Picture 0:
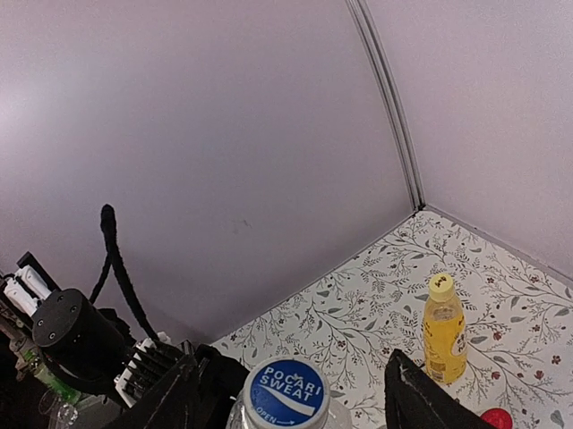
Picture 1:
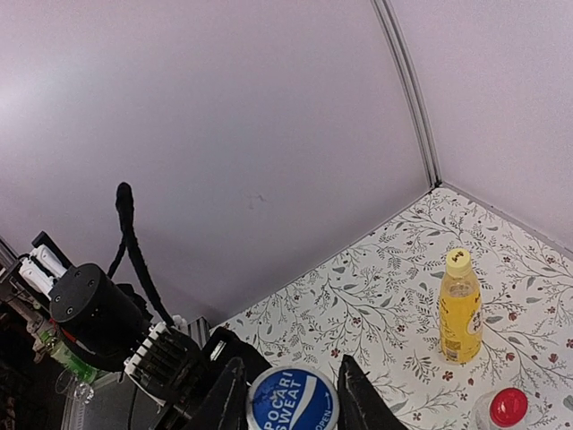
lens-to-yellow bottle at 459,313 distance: 320 millimetres
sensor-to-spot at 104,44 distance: 440 millimetres
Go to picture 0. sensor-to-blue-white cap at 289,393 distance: 90 millimetres
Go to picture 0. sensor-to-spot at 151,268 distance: 626 millimetres
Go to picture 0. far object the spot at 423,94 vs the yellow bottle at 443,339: the spot at 423,94
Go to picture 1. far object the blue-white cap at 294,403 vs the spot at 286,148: the spot at 286,148
